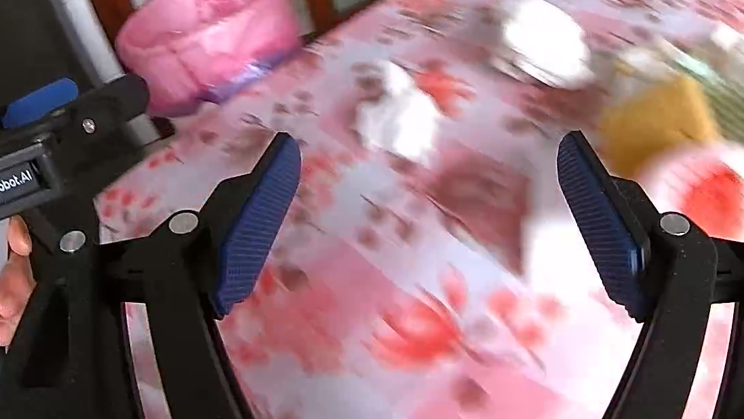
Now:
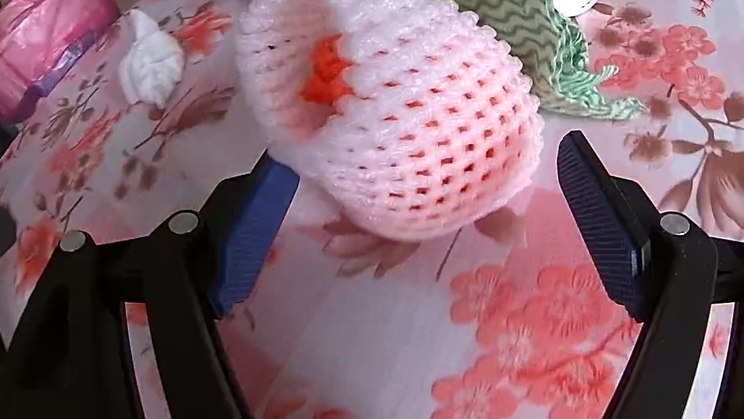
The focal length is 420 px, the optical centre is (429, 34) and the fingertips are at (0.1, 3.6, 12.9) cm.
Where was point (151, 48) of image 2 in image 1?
[418, 108]
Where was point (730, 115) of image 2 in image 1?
out of view
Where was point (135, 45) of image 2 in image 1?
[396, 99]
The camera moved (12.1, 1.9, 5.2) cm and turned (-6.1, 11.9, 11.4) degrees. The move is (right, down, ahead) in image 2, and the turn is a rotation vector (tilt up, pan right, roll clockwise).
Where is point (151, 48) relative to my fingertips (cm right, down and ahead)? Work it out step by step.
In image 1: (418, 108)
Lens distortion: too large to triangulate
Depth by eye: about 22.6 cm
Right of the camera: about -17.8 cm
Down from the camera: about 0.9 cm
Offset = (right, down, depth) - fingertips = (-17.8, 0.9, 22.6) - (0.1, 3.6, 12.9) = (-17.9, -2.7, 9.7) cm
Would the fingertips close on that exact spot? no
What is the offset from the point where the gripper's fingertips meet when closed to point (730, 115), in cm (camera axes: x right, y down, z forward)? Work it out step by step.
In image 1: out of view, so can't triangulate
Depth by eye: about 15.3 cm
Right of the camera: about 13.8 cm
Down from the camera: about 3.7 cm
Offset = (right, down, depth) - fingertips = (13.8, 3.7, 15.3) - (0.1, 3.6, 12.9) = (13.7, 0.1, 2.4) cm
Would the fingertips close on that exact spot? no
